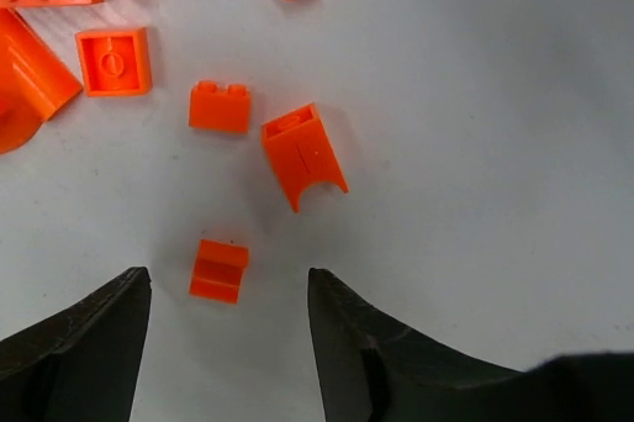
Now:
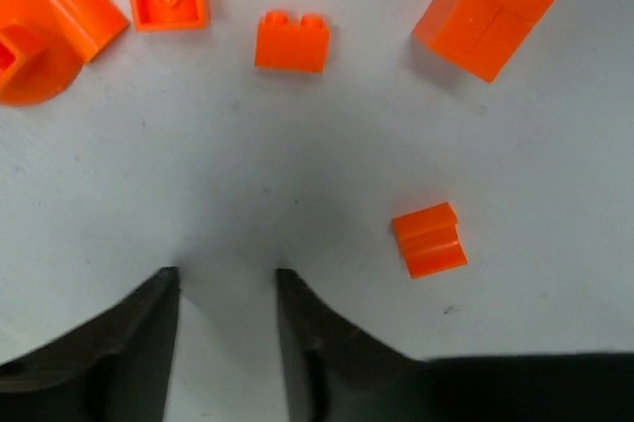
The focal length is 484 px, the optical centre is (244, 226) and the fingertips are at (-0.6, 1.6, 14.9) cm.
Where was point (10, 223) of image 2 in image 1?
out of view
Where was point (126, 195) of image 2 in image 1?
[80, 234]
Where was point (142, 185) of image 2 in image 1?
[94, 225]
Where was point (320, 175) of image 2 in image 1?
[250, 218]
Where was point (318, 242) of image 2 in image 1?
[255, 277]
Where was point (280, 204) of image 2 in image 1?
[218, 243]
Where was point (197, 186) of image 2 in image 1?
[144, 226]
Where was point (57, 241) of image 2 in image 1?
[16, 276]
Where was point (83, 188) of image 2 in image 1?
[41, 228]
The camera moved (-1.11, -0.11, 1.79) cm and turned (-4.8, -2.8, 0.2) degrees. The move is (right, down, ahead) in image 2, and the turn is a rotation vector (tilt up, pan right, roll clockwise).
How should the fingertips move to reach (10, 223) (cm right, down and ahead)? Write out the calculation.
Same point in image 1: out of view, so can't triangulate
Depth ≈ 14.5 cm
Right of the camera = (x - centre x) · depth / focal length = (10 - 244) · 14.5 / 484 = -7.0 cm
Down from the camera = (y - centre y) · depth / focal length = (223 - 226) · 14.5 / 484 = -0.1 cm
Offset = (right, down, depth) - fingertips = (-7.0, -0.1, 14.5) - (-0.6, 1.6, 14.9) = (-6.4, -1.7, -0.4) cm
Is that point where the fingertips would close? no
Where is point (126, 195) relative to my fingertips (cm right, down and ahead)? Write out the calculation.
Same point in image 1: (80, 234)
Lens distortion: small
Without the rotation = (80, 234) rotated by (4.8, 2.8, -0.2) degrees = (106, 194)
Shift in x = 106 - 126 = -20 px
Pixels from centre = 106 - 244 = -138 px
Depth = (focal length · move right - pixels from centre · move ahead) / shift = (484 · (-1.11) - (-138) · 1.79) / (-20) = (-537.24 - (-247.02)) / (-20) = -290.22 / (-20) = 14.5 cm
Right of the camera = (x - centre x) · depth / focal length = (126 - 244) · 14.5 / 484 = -3.5 cm
Down from the camera = (y - centre y) · depth / focal length = (195 - 226) · 14.5 / 484 = -0.9 cm
Offset = (right, down, depth) - fingertips = (-3.5, -0.9, 14.5) - (-0.6, 1.6, 14.9) = (-2.9, -2.5, -0.4) cm
Is that point where the fingertips would close? no
